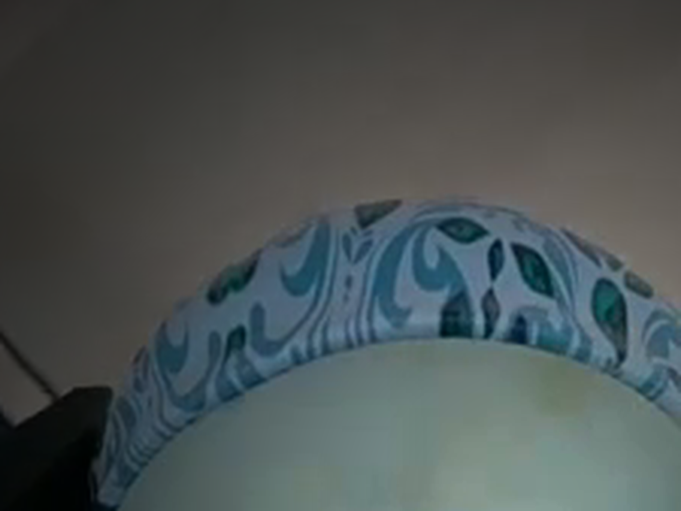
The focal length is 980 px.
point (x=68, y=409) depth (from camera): 98 millimeters
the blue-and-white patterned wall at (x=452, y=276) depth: 75 millimeters
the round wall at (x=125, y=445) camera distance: 81 millimeters
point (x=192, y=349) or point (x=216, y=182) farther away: point (x=216, y=182)
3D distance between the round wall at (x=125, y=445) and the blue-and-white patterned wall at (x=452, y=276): 31 millimeters
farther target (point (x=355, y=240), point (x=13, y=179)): point (x=13, y=179)
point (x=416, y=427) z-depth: 85 millimeters
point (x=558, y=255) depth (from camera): 81 millimeters
